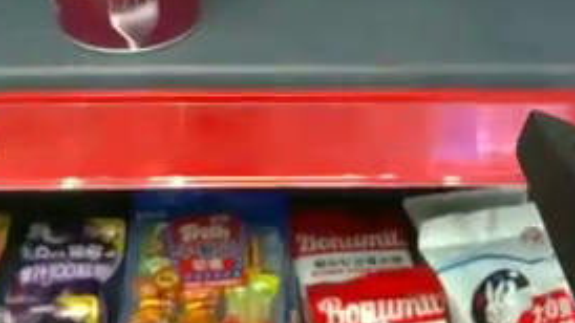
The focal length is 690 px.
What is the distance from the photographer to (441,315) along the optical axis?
631mm

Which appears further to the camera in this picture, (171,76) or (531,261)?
(531,261)

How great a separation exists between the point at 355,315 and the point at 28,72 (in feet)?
1.419

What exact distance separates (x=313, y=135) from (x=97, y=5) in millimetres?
100

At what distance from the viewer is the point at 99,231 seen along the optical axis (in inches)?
26.87

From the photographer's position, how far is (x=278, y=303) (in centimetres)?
63.8

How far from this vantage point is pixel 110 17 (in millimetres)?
268

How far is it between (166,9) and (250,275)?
0.414 m

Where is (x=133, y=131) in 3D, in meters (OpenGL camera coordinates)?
(-0.062, 0.012, -0.268)

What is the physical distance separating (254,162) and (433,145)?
2.83 inches

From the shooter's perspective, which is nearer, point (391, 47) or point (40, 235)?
point (391, 47)

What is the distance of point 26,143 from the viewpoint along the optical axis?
0.266 metres

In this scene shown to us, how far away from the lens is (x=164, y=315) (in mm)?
613

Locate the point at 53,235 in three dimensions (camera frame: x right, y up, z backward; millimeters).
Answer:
(-241, -77, -683)

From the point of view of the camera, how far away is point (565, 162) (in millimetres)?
120

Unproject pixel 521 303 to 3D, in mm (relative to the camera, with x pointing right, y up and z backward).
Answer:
(209, -129, -651)

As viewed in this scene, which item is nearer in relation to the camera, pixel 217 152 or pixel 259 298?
pixel 217 152

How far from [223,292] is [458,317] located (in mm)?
214

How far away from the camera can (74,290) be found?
0.645 metres

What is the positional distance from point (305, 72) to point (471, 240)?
45.0cm

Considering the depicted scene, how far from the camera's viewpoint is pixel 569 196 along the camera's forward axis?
0.119 metres
